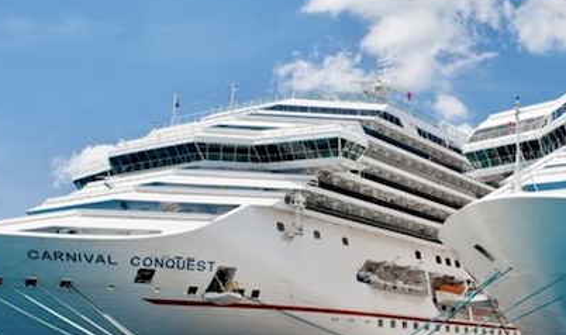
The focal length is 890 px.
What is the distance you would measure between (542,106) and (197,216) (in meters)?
15.2

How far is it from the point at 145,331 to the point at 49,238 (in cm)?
460

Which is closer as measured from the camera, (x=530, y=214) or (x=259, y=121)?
(x=530, y=214)

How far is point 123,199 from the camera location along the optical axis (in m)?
32.3

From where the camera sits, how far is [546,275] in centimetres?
2268

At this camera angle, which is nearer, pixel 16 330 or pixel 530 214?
pixel 530 214

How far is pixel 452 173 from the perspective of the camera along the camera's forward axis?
47.2m

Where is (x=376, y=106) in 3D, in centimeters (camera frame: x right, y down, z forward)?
(472, -308, 4479)

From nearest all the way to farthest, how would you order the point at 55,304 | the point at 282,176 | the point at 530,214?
the point at 530,214, the point at 55,304, the point at 282,176

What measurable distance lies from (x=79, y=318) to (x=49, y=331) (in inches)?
46.3

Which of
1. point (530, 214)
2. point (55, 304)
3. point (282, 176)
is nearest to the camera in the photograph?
point (530, 214)

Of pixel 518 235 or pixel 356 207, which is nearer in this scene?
pixel 518 235

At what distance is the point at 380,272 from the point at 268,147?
23.4ft

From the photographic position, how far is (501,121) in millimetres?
36834

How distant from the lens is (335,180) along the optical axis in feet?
122

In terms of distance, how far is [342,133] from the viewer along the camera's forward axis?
1455 inches

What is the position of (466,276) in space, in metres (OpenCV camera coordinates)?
(9.16, 5.43, 43.45)

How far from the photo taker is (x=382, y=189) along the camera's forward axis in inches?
1555

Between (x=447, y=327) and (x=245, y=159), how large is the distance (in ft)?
40.5

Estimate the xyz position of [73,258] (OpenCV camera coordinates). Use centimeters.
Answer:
(-658, 291, 2897)

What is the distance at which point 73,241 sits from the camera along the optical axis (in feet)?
94.4

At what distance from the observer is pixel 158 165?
38.5 m

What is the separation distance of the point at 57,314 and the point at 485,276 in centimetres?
1360
